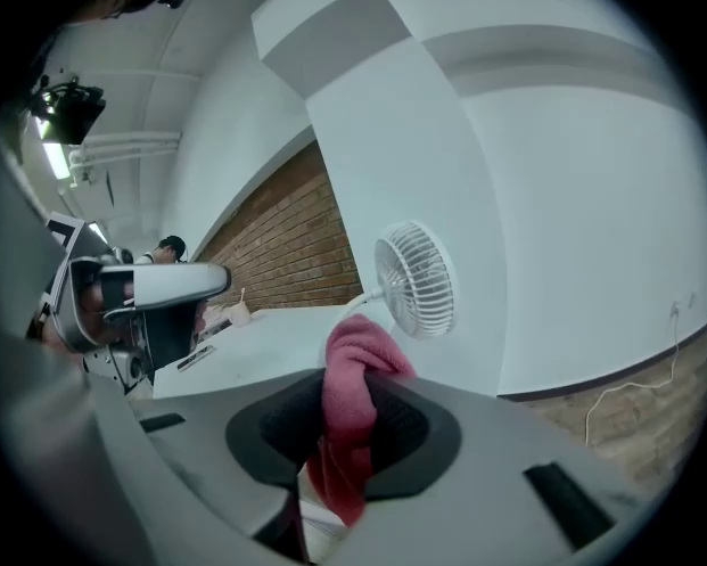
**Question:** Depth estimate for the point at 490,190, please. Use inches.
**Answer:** 11.7

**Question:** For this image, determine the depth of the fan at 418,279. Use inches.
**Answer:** 6.0

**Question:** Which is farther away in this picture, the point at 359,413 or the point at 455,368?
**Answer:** point at 455,368

